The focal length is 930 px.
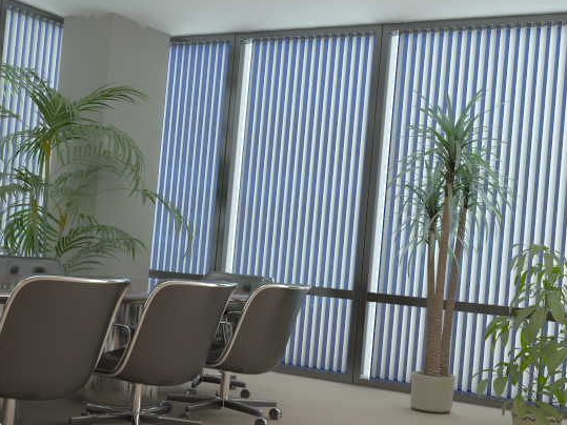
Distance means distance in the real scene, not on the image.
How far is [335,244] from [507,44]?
2210 mm

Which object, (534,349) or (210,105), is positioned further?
(210,105)

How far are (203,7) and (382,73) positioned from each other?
1601 mm

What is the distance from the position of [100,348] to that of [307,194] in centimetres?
422

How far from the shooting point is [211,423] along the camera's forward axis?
5435mm

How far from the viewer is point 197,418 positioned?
5568mm

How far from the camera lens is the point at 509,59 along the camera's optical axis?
7.33 meters

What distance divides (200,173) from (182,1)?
5.76ft

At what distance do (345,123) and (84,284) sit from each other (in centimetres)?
455

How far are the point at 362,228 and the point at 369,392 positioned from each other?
1379 millimetres

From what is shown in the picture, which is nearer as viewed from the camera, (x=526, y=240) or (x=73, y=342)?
(x=73, y=342)

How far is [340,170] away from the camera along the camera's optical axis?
8102mm

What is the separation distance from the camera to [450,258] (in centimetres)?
696

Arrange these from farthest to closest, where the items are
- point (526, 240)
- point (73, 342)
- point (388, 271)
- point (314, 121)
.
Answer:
1. point (314, 121)
2. point (388, 271)
3. point (526, 240)
4. point (73, 342)

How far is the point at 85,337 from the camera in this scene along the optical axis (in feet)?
13.2

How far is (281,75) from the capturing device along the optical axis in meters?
8.46

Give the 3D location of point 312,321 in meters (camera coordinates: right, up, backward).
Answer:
(0.26, -0.95, -8.09)

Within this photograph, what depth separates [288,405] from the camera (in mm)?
6324

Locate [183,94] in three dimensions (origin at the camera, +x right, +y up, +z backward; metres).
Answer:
(-0.97, 1.15, -9.12)

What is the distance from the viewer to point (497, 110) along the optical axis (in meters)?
7.33

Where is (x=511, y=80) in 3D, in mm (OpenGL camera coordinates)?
(1797, 1038, -7269)

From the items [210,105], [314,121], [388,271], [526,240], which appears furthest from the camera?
[210,105]

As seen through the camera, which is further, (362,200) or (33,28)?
(33,28)
